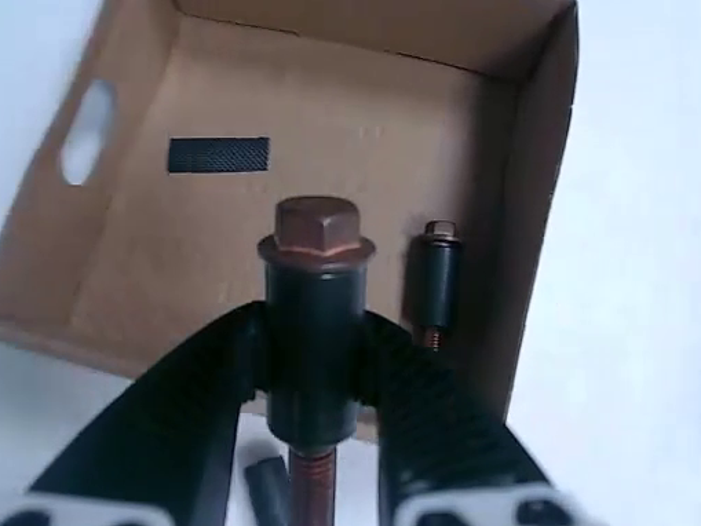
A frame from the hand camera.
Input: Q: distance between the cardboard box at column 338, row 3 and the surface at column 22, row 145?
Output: It comes to 17.2 cm.
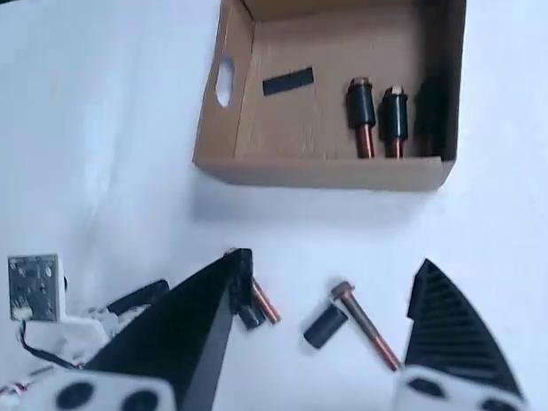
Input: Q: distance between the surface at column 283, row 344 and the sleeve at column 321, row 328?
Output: It comes to 3.8 cm.
